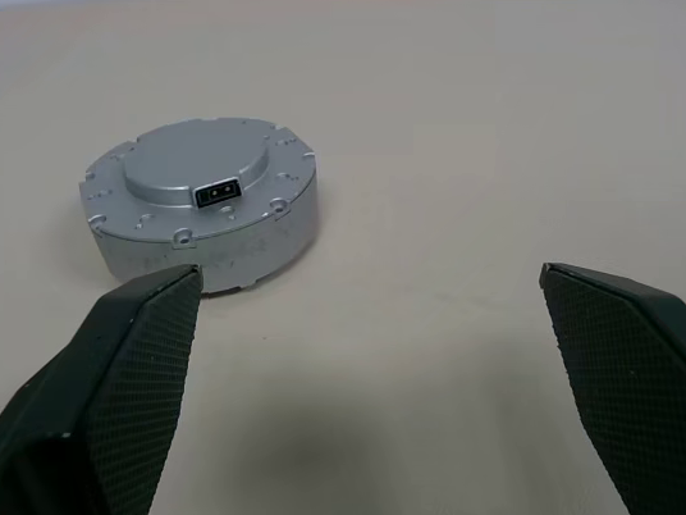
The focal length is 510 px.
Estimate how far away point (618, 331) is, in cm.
7.6
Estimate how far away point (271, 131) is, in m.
0.21
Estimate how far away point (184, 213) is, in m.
0.18
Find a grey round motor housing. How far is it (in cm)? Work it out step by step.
Pixel: (216, 195)
Opposite edges: (86, 212), (316, 200)
Apparent span = √((316 - 86)² + (212 - 200)²) = 230 px
True span ≈ 8.3 cm
Distance = focal length · true span / apparent span = 510 · 8.3 / 230 = 18.4 cm
